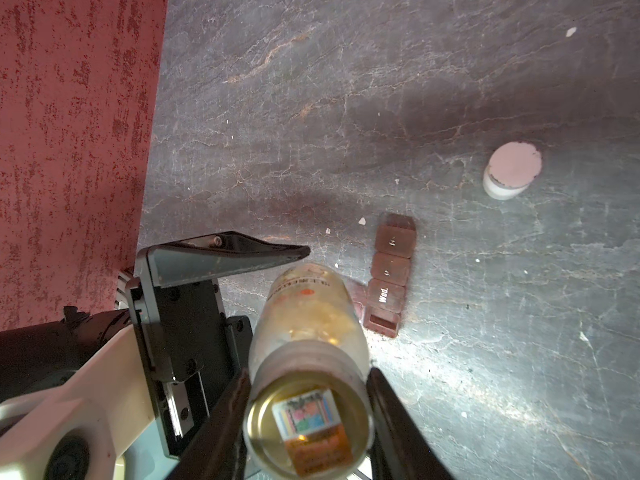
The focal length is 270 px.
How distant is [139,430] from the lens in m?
0.130

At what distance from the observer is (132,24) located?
536 mm

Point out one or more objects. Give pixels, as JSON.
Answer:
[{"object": "clear pill bottle", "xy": [307, 315]}]

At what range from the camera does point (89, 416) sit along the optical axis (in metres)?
0.100

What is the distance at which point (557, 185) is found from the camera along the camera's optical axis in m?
0.252

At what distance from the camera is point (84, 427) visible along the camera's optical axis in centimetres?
9.7

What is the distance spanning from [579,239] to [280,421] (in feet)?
0.957

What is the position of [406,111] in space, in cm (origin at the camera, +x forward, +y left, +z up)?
(31.0, -9.8, 13.8)

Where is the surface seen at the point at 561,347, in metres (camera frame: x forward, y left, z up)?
(0.253, -0.212, -0.088)

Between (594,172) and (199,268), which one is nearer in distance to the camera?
(199,268)

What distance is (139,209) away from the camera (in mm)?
635

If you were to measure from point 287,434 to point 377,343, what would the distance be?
0.889 ft

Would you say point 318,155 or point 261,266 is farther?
point 318,155

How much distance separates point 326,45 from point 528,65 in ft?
0.750

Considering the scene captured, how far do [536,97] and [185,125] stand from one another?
0.525m

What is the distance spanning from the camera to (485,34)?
0.898ft

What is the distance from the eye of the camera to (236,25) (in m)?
0.435

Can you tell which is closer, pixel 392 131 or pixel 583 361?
pixel 583 361
